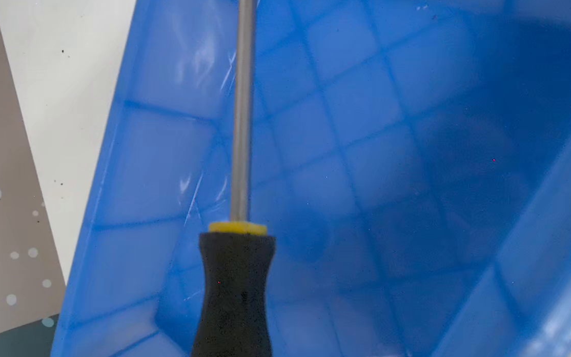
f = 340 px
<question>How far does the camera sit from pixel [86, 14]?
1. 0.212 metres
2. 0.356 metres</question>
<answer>1</answer>
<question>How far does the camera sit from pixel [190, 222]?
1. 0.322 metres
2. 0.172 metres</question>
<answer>2</answer>
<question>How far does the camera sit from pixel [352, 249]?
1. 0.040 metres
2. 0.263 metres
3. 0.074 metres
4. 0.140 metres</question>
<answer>4</answer>
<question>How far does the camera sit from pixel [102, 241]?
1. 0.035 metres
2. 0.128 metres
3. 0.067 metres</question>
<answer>2</answer>
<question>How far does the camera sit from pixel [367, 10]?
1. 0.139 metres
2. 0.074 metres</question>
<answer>1</answer>
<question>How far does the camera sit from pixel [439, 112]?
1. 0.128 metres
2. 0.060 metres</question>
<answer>1</answer>
